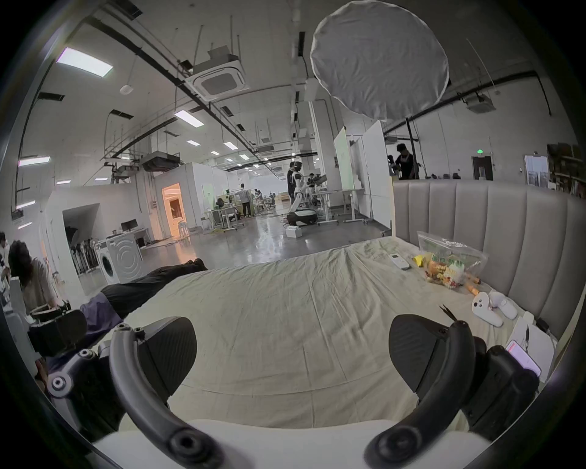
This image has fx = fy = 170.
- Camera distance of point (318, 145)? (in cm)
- Approximately 539.0 cm
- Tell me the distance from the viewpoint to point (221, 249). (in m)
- Approximately 3.524 m
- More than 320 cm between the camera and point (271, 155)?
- Yep
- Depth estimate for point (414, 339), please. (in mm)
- Approximately 62 mm
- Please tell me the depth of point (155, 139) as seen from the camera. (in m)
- Approximately 4.784 m
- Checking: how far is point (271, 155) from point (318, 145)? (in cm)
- Approximately 254.4 cm
